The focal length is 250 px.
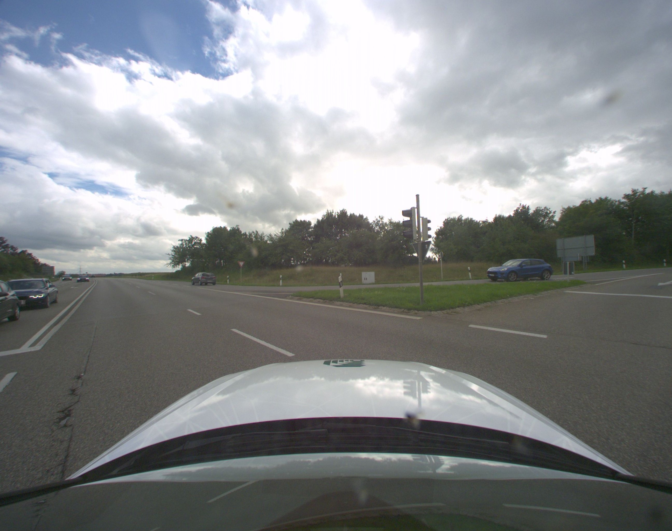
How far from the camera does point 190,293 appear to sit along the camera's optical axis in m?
18.2

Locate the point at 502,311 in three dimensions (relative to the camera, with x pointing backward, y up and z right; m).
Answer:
(-7.73, -1.43, 4.97)

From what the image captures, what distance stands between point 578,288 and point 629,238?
39.8 metres

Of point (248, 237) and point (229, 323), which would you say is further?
point (248, 237)

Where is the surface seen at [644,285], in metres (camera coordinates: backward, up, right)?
(-13.24, -1.12, 16.00)

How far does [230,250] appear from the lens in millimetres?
48874

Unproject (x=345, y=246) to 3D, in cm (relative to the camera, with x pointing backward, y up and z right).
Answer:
(-3764, 264, 79)

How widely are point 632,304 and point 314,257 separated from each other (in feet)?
127

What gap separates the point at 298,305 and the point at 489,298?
7398 mm

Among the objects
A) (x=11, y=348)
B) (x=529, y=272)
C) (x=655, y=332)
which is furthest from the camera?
(x=529, y=272)

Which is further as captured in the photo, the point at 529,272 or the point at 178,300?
the point at 529,272

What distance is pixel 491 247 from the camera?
3332cm

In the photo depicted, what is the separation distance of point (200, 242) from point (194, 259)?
4.00 m

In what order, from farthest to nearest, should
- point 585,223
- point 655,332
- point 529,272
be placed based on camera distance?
point 585,223, point 529,272, point 655,332

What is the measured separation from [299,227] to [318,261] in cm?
805

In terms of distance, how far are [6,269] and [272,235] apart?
177ft

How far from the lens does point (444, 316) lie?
23.5 feet

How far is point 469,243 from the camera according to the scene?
42.4 metres

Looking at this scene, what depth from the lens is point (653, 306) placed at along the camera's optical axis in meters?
7.65

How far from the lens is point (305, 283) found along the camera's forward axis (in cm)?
2778

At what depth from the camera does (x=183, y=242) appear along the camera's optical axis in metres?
57.9

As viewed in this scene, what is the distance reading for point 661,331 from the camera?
202 inches

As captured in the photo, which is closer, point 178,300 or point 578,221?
point 178,300
